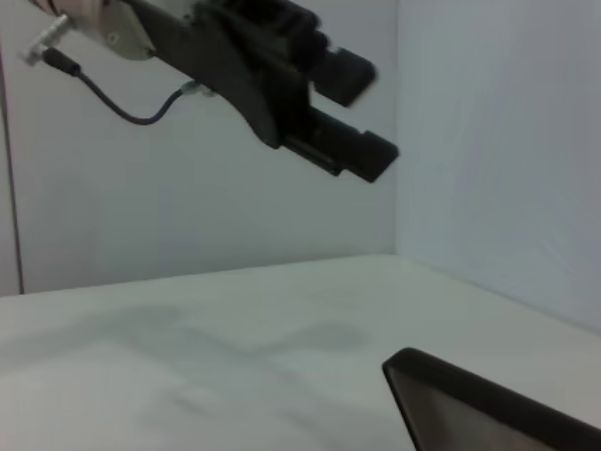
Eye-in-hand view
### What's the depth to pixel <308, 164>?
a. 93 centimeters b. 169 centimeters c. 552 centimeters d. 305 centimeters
a

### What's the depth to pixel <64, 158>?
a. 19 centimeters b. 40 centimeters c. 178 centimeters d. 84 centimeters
d

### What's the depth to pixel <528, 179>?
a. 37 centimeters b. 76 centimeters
b

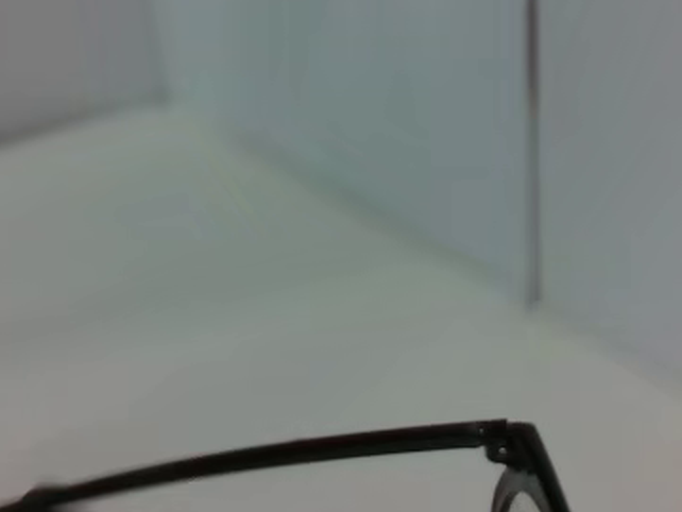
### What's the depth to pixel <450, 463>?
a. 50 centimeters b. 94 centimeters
a

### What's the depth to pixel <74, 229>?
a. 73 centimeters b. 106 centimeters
a

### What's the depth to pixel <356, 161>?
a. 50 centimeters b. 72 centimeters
b

